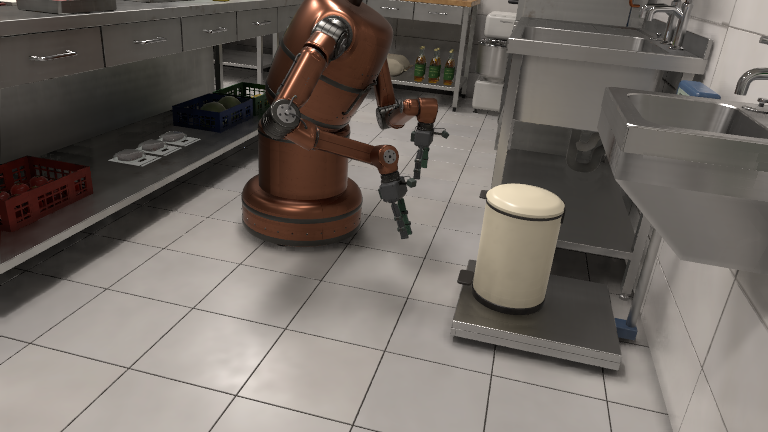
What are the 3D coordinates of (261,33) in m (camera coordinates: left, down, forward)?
(0.638, -0.950, 2.998)

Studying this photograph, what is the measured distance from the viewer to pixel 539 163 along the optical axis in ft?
9.93

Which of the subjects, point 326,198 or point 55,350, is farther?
point 326,198

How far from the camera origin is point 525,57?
6.483 ft

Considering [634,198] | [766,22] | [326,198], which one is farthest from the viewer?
[326,198]

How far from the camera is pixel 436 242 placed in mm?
2517

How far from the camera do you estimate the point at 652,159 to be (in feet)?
3.28

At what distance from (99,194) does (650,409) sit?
2.04 m

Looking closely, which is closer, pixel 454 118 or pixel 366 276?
pixel 366 276

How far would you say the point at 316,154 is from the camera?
2259 millimetres

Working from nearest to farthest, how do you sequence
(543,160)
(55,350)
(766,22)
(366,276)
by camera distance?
(766,22) < (55,350) < (366,276) < (543,160)

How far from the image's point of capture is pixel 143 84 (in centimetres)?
322.3

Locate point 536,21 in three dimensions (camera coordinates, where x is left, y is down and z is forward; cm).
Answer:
(-75.5, -96.3, 285.1)

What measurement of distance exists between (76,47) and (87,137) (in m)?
1.20

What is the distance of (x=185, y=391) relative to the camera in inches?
61.10

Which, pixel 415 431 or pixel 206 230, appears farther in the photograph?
pixel 206 230

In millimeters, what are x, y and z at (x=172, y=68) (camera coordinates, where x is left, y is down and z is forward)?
(1270, -886, 3459)

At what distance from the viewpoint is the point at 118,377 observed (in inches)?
62.33

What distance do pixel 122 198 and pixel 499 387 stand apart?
1.54 metres

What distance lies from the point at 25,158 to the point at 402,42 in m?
3.83

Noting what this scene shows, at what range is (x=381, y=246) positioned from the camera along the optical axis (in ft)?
8.01

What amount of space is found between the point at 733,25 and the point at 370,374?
1.44m

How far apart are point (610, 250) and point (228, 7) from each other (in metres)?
1.94
